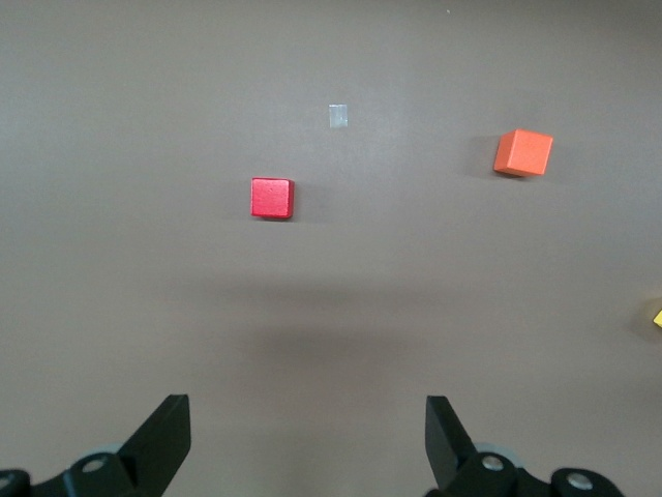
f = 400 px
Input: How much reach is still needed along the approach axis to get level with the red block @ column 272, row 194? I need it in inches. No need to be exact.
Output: Roughly 14 in.
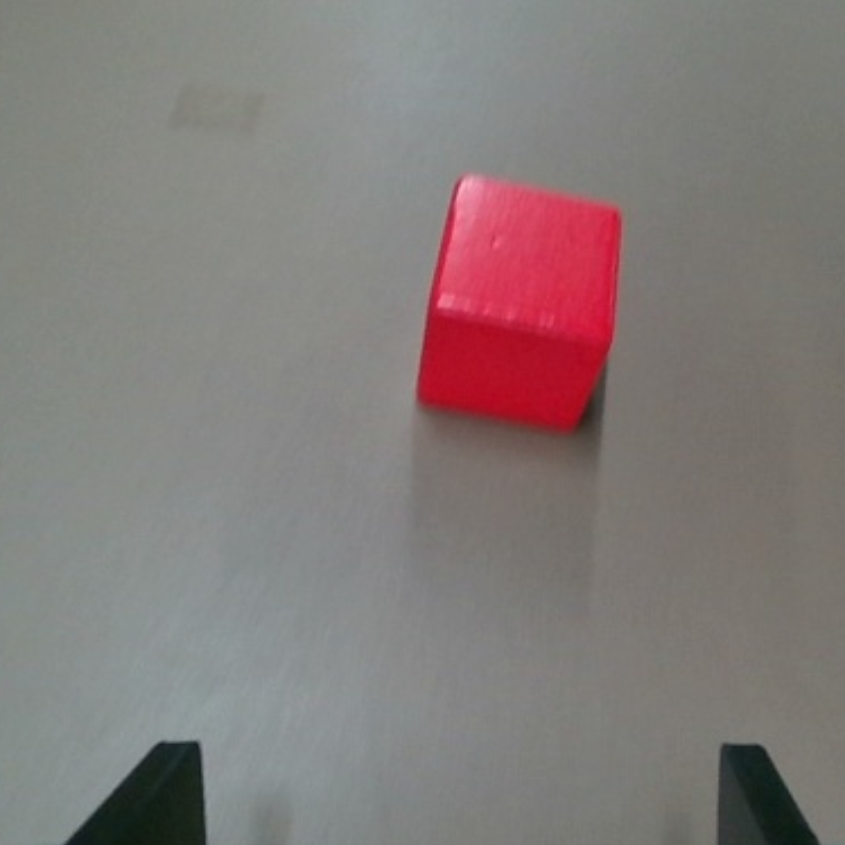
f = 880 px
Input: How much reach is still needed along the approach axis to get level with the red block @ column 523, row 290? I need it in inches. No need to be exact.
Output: Roughly 3 in.
